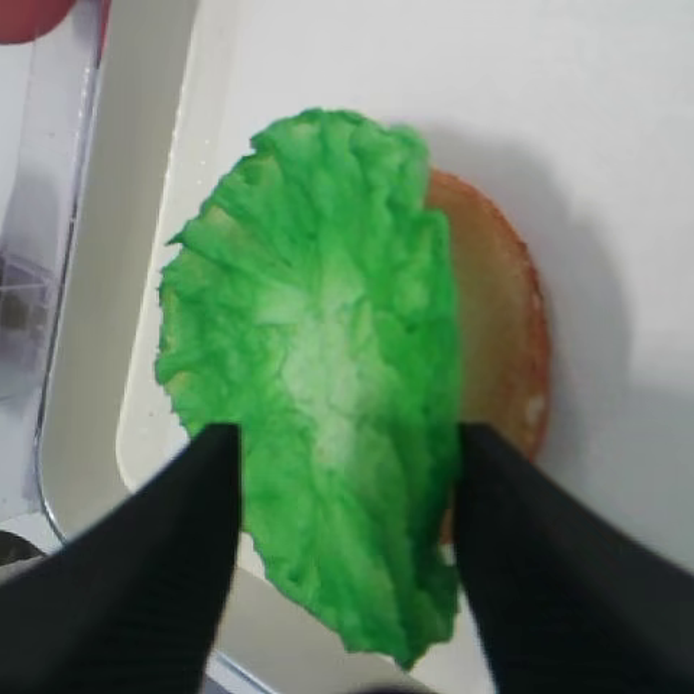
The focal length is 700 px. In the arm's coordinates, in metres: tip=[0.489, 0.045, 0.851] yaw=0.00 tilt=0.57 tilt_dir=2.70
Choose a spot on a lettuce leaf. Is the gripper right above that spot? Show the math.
Lettuce leaf: at (310, 302)
Going straight down, the gripper lands at: (345, 469)
Error right in the image: about -0.008 m
Error up in the image: about 0.028 m
Image right, in the arm's axes = (cos(yaw), sin(yaw)) = (cos(0.00), sin(0.00)) = (1.000, 0.000)
Image up, in the arm's axes = (-sin(yaw), cos(yaw)) = (0.000, 1.000)
Move = error right * image right + error up * image up = -0.008 * (1.000, 0.000) + 0.028 * (0.000, 1.000) = (-0.008, 0.028) m
Target = tip + move = (0.489, 0.045) + (-0.008, 0.028) = (0.481, 0.073) m
Length of the move = sqrt((-0.008)^2 + 0.028^2) = 0.029 m
Lined up (within 0.02 m)? 0.029 >= 0.02, so no
